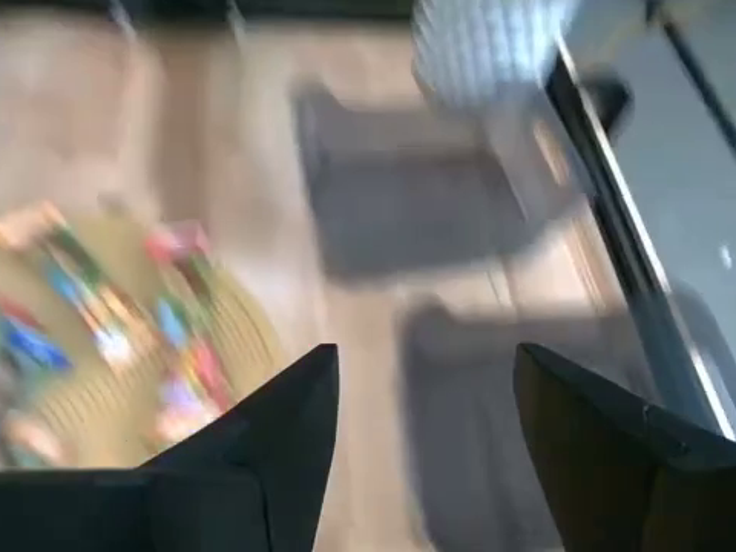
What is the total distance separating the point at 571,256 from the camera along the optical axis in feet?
1.335

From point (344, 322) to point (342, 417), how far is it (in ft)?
0.221

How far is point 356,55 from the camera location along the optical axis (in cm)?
50.2

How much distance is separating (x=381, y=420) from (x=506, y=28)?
1.041 feet

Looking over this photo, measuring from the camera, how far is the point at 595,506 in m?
0.072

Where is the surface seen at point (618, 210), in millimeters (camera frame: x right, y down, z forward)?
(213, -55, 419)

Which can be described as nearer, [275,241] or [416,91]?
[275,241]

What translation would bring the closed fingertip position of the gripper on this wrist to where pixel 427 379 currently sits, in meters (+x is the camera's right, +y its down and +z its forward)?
(0.029, 0.052, 0.234)

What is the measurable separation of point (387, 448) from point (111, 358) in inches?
7.38

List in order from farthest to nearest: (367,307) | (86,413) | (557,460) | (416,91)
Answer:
(416,91) > (367,307) > (86,413) > (557,460)

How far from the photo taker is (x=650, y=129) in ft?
6.282

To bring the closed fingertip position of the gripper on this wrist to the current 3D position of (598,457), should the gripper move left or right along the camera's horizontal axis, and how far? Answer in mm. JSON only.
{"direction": "right", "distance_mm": 21}

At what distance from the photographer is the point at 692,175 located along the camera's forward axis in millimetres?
1813

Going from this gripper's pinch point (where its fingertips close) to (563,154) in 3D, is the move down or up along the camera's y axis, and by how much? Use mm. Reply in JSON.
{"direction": "up", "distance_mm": 110}

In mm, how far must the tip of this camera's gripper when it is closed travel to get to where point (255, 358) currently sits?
247

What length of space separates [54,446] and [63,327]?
0.256 ft

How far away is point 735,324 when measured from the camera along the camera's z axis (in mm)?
1506

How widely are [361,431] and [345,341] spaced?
0.207 ft

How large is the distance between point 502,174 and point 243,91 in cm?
24.8

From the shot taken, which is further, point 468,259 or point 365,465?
point 468,259

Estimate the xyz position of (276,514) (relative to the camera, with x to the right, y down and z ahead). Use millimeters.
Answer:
(-12, 31, 64)

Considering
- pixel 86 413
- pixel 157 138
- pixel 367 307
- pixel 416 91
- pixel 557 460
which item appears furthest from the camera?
pixel 416 91

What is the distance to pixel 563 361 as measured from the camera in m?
0.094

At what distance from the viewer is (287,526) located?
69 mm

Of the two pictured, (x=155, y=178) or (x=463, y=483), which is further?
(x=155, y=178)

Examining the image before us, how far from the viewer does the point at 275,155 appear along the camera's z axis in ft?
1.400

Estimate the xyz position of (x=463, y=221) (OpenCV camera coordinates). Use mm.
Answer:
(79, -45, 413)
